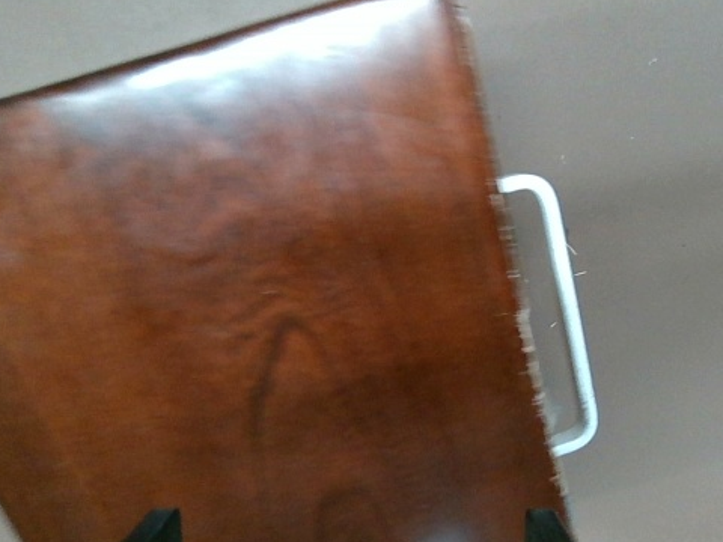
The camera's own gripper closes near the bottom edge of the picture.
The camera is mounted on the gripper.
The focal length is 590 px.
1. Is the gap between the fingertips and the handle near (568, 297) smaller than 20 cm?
no
